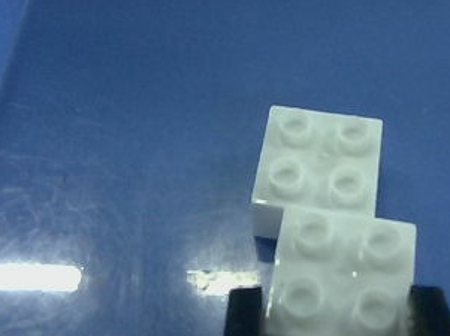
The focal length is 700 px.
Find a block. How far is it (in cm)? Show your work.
Location: (319, 162)
Edge pixels: (257, 170), (376, 182)
Apparent size = √((376 − 257)² + (182 − 170)²) = 120 px
True size ≈ 3.2 cm
Depth = focal length × true size / apparent size = 700 × 3.2 / 120 = 18.7 cm
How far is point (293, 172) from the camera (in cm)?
18.6
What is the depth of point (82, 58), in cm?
23.6
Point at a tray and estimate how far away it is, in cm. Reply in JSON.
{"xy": [27, 223], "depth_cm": 19.8}
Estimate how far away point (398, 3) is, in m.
0.25
